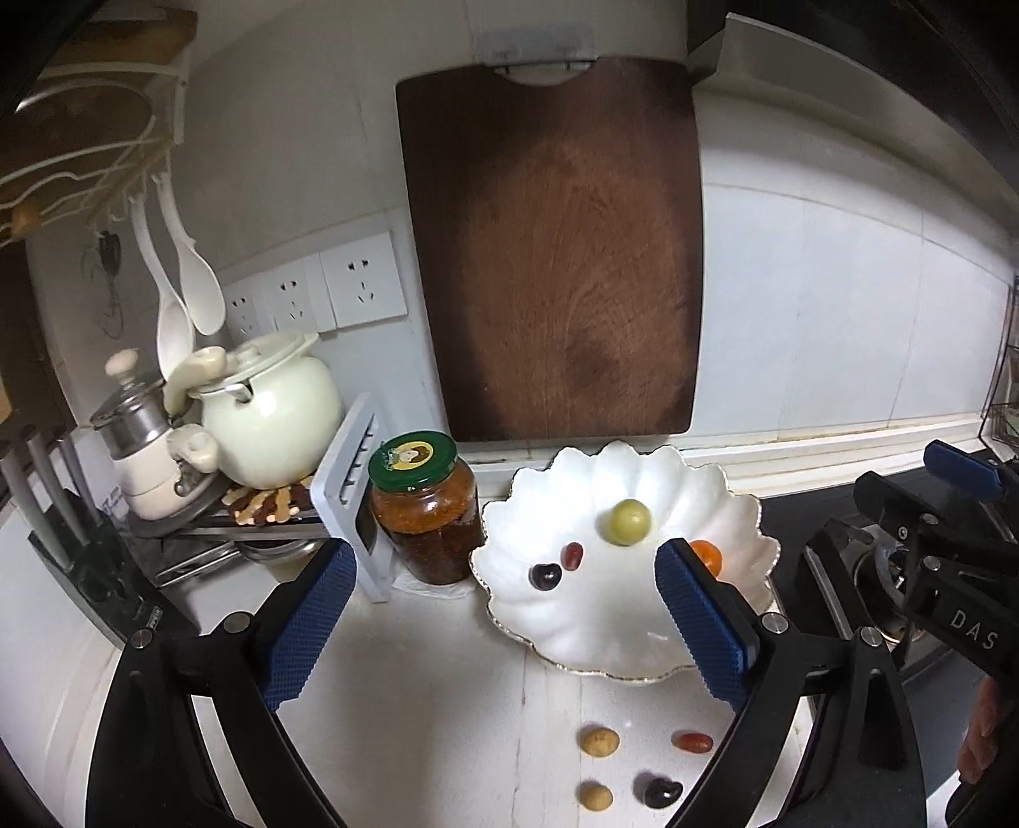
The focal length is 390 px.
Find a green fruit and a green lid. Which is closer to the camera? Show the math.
Green fruit: pixel (629, 523), depth ≈ 38.1 cm
Green lid: pixel (415, 462), depth ≈ 33.6 cm
Compare the depths: 33.6 < 38.1
Closer to the camera: green lid
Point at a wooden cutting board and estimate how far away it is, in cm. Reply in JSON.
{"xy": [547, 256], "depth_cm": 32.2}
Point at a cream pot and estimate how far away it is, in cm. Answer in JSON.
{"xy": [271, 423], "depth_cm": 30.5}
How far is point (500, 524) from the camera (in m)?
0.382
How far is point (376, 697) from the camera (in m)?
0.282
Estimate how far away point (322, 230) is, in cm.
33.9
